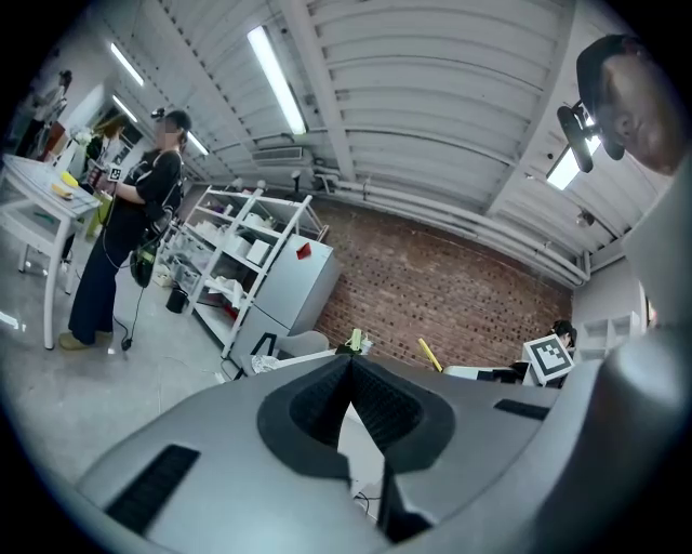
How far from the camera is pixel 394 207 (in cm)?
200.3

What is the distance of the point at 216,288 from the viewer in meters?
1.54

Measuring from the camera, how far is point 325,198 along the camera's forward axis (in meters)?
2.57

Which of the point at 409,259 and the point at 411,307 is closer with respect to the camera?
the point at 411,307

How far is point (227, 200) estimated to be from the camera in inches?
99.47

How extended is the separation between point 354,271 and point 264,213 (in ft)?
5.66

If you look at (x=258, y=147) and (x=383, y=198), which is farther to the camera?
(x=258, y=147)

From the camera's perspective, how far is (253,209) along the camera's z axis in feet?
7.70

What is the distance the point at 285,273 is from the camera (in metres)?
1.53

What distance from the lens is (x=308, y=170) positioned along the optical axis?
6.953ft

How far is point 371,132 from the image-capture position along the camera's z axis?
153.1cm

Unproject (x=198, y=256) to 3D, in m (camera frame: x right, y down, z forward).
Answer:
(-2.125, -0.271, 1.813)

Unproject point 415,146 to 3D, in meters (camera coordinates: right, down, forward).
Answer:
(0.736, -1.446, 1.469)

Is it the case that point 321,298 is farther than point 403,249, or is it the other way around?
point 403,249

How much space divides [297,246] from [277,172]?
1834 millimetres

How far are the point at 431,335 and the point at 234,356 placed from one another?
6.964ft

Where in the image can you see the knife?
(431, 354)

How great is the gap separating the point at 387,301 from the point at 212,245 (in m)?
2.55
